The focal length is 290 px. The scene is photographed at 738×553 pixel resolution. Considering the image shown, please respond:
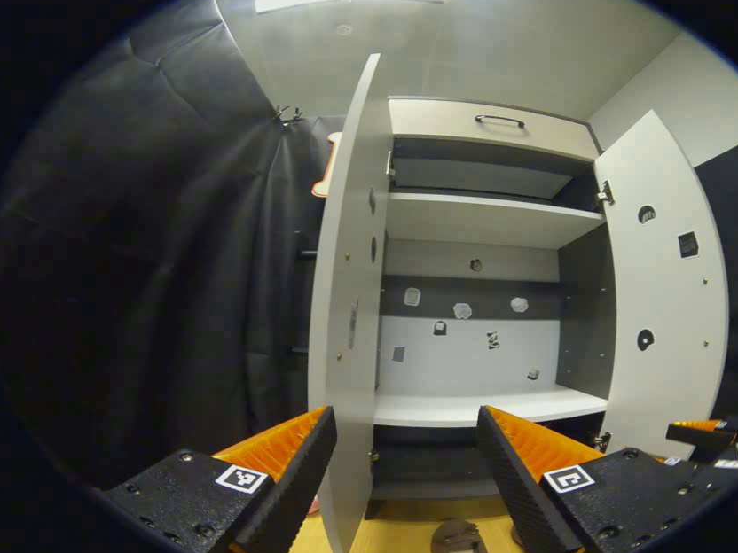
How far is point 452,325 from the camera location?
2.189 ft

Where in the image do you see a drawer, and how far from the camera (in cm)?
(492, 126), 49.8 cm

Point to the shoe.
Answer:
(459,544)

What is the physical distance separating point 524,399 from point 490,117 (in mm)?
717

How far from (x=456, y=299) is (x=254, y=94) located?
97.0 cm

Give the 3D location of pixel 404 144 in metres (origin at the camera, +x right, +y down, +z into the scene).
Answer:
(0.069, -0.329, 0.553)

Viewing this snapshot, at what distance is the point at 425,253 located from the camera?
714 millimetres

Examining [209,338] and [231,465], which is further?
[209,338]

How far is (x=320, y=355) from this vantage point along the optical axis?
0.630ft

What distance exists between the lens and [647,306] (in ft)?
0.946

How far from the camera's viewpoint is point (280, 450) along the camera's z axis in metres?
0.096

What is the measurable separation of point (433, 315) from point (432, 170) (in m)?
0.414

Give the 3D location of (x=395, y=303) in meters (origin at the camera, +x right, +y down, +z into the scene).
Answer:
(0.064, 0.076, 0.699)

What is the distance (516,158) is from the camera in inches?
20.72

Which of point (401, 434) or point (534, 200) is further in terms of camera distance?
point (534, 200)

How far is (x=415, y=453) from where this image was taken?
1.773ft

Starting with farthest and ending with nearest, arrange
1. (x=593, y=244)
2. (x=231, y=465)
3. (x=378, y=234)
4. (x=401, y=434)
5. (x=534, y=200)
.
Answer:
(x=534, y=200), (x=401, y=434), (x=593, y=244), (x=378, y=234), (x=231, y=465)

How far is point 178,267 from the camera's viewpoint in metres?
0.543

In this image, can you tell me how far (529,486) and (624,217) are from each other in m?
0.560
